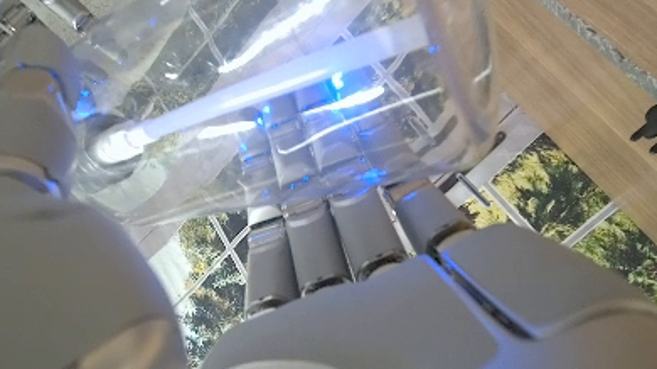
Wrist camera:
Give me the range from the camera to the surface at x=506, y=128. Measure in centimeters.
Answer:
52.4 cm
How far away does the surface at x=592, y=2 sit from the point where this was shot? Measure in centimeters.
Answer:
24.1 cm
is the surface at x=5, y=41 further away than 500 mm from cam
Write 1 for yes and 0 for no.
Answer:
0
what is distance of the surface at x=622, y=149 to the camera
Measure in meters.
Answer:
0.347 m
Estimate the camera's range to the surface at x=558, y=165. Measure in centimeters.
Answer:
49.5 cm
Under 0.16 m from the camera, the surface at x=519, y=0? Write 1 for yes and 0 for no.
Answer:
0
